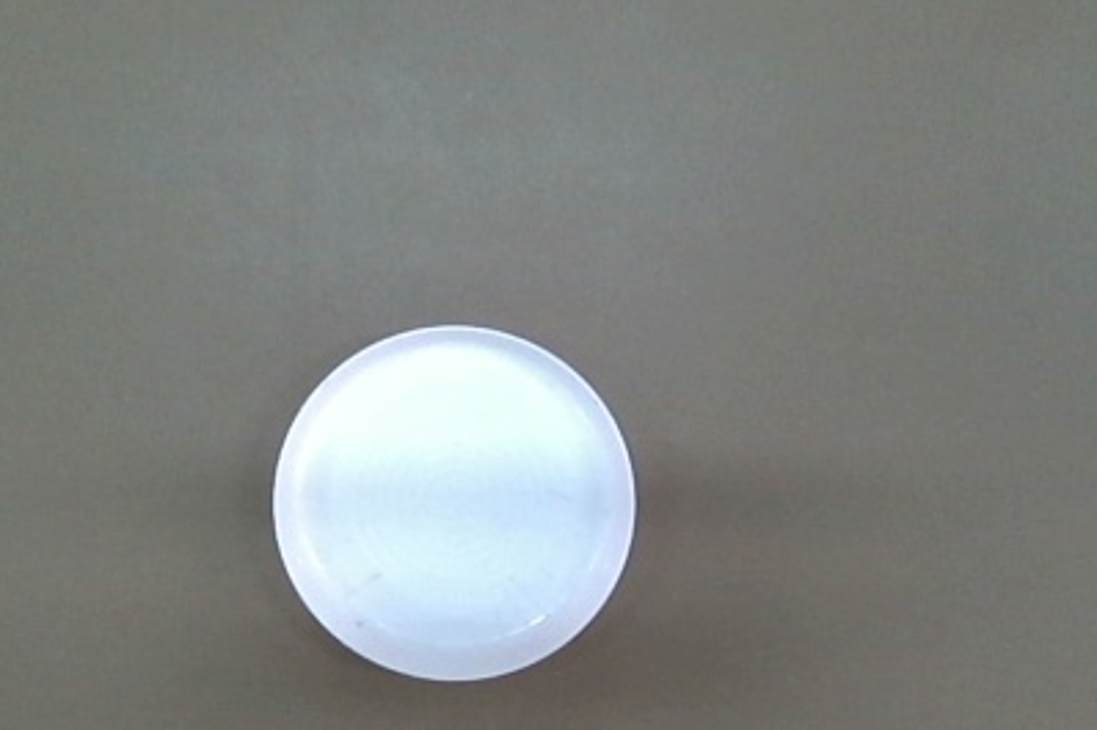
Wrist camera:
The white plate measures 18.3 cm across.
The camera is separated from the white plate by 55.0 cm.
